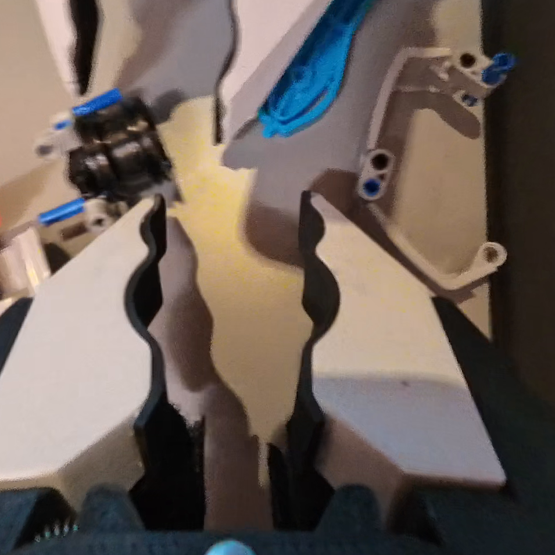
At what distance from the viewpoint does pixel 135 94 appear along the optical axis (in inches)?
6.45

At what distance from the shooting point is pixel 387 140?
162 mm

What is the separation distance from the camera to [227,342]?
0.158m

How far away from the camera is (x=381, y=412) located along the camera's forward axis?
2.89 inches

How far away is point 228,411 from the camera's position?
15.6 cm

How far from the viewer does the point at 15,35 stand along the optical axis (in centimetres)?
16.6

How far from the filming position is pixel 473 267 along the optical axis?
14.0 centimetres

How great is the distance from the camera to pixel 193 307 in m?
0.159
